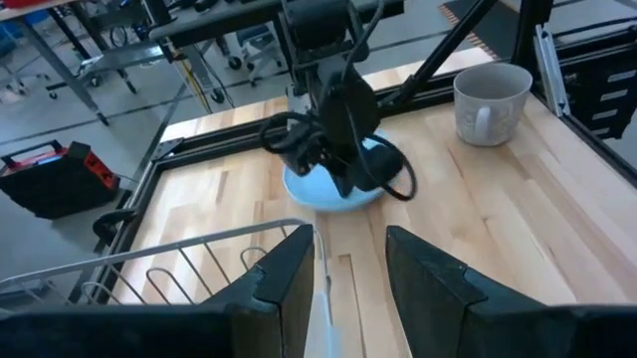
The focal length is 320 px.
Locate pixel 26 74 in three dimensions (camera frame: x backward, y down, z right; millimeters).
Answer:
(-3834, -1298, -3541)

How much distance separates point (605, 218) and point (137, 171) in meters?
2.465

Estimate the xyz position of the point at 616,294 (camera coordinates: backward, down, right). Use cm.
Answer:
(-31.8, 11.2, 29.4)

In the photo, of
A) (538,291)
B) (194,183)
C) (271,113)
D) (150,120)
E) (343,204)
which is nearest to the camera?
(538,291)

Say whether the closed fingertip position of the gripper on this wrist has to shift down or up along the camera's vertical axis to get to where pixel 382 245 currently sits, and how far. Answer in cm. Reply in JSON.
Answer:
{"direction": "down", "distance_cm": 6.3}

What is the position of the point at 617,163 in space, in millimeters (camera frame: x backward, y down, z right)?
(-422, -24, 392)

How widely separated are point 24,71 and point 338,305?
5314mm

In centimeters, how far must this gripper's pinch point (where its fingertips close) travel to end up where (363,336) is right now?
28.2

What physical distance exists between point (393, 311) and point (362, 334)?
0.139 feet

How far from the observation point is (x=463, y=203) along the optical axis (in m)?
0.436

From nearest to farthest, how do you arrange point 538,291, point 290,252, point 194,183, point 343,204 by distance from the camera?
point 290,252 < point 538,291 < point 343,204 < point 194,183

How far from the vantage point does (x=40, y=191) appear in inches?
74.34

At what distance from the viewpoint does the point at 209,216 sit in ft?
1.763

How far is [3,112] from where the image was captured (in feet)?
11.511

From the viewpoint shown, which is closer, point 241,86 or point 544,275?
point 544,275

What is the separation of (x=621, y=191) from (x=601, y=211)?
0.043m

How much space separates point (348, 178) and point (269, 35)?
2.693m

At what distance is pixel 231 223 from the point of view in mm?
514

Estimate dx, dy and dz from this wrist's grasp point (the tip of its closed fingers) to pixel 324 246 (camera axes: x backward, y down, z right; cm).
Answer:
(-33.0, 6.8, -0.5)

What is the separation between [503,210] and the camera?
0.414m

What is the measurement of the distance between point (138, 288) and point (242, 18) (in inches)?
29.44

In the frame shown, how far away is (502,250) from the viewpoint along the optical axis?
37.7 centimetres

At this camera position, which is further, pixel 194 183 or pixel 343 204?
pixel 194 183

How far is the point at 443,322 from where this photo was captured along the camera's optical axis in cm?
6.7

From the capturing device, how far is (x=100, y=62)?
9.903 ft

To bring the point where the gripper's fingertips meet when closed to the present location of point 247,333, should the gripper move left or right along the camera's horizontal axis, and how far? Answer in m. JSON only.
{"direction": "left", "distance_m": 0.019}

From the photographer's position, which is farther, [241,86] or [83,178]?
[241,86]
